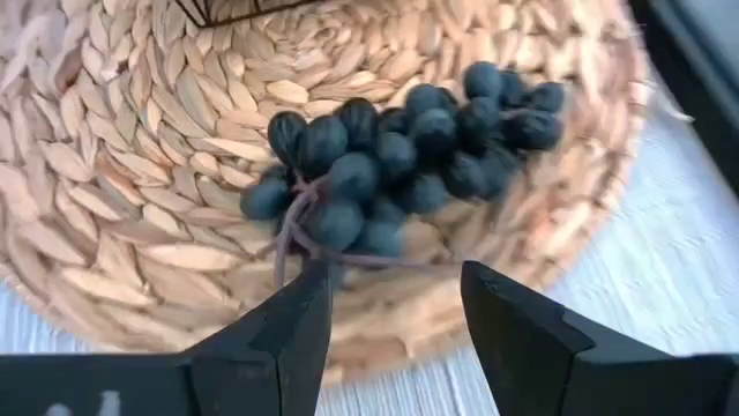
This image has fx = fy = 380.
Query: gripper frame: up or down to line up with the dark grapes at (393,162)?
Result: Up
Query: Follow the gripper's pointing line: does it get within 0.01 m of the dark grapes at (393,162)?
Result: No
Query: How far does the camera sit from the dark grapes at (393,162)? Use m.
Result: 0.136 m
